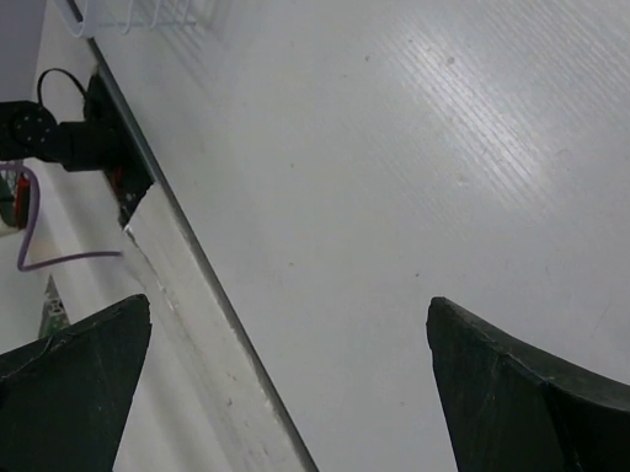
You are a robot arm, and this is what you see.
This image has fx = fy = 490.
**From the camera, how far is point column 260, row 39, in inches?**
15.9

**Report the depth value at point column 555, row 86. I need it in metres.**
0.247

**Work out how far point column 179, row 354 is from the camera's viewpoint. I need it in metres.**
0.599

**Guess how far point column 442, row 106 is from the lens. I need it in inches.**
11.5

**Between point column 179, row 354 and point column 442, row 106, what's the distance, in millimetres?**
454

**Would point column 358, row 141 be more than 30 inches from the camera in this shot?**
nope

